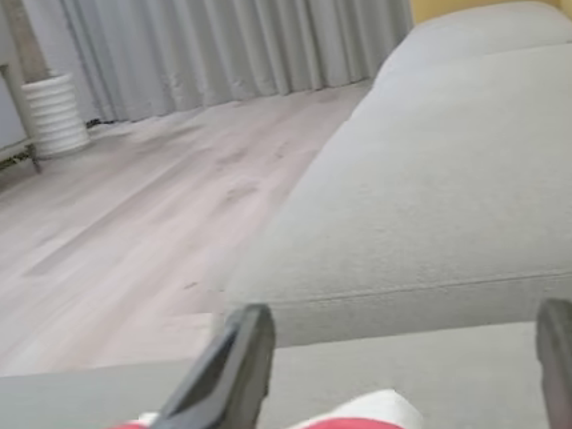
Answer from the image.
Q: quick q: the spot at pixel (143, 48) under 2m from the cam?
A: no
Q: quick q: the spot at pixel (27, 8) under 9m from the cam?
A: yes
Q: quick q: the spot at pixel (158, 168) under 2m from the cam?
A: no
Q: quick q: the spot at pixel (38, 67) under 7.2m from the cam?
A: yes
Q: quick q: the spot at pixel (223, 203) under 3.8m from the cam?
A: yes
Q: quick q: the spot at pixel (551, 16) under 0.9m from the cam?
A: no
